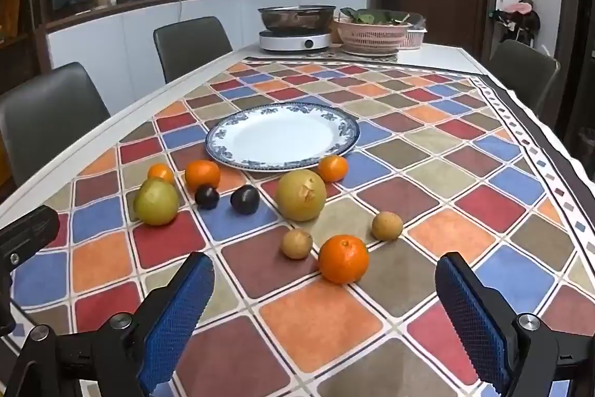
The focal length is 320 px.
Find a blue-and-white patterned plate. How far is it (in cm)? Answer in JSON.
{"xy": [281, 136], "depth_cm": 46.4}
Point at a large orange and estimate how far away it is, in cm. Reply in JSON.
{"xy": [344, 256], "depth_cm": 23.4}
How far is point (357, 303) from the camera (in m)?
0.23
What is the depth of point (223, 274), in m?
0.25
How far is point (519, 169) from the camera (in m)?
0.40
